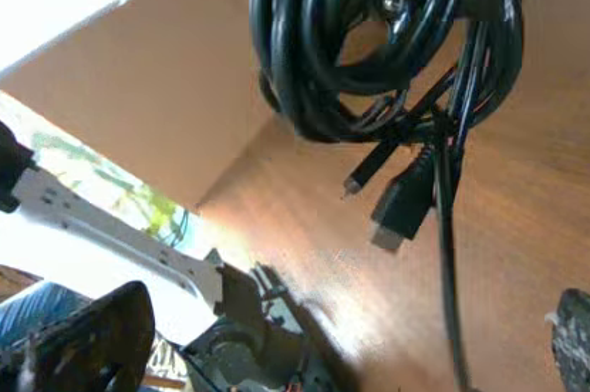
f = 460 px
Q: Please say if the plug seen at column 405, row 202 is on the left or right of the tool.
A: right
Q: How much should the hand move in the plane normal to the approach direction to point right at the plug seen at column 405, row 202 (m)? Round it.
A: right 0.02m / down 0.04m
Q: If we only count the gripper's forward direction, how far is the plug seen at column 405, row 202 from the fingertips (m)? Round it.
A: 0.10m
